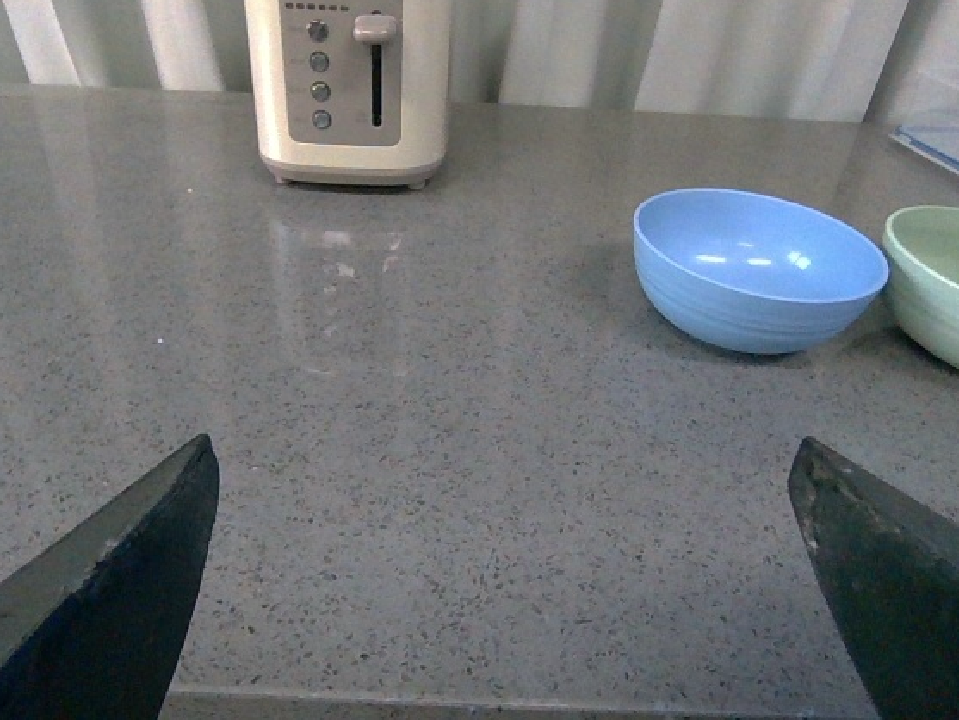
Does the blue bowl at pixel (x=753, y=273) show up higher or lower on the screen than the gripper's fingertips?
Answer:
Higher.
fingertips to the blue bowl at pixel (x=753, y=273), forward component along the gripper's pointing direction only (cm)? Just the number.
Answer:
30.8
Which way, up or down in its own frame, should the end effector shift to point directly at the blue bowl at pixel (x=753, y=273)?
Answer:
down
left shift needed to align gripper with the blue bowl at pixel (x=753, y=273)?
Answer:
No.
